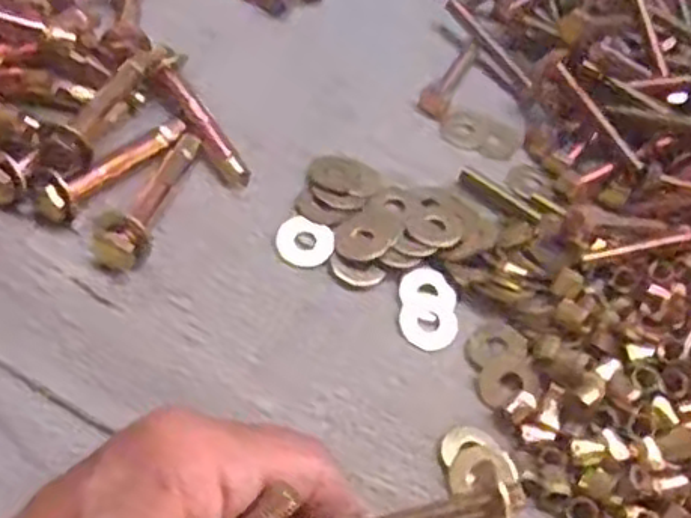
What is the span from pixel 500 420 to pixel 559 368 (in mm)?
27

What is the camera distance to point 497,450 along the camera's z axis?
283 mm

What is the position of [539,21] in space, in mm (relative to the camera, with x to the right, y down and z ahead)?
(88, -108, 403)

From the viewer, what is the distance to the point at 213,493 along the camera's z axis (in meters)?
0.20

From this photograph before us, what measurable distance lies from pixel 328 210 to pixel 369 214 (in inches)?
0.61

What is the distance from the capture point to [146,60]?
33.9 cm

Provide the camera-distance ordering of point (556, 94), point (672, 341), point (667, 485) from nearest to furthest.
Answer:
point (667, 485) → point (672, 341) → point (556, 94)

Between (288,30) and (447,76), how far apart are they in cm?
7.4

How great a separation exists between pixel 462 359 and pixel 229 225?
0.10 meters

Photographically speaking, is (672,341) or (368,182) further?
(368,182)

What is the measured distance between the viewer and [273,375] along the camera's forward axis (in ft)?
0.94

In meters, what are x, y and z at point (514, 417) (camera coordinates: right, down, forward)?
(0.057, 0.053, 0.296)

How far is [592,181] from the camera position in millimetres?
362

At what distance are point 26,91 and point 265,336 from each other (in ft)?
0.41

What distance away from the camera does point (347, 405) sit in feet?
0.95

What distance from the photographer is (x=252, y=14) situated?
39.1 cm

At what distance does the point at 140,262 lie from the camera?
300mm

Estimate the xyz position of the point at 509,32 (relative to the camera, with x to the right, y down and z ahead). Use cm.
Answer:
(7.6, -10.6, 41.1)

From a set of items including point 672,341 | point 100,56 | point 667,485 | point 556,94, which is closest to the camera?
point 667,485

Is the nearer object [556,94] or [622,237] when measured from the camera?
[622,237]

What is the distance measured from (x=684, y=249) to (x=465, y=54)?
13.3 cm

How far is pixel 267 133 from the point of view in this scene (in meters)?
0.35
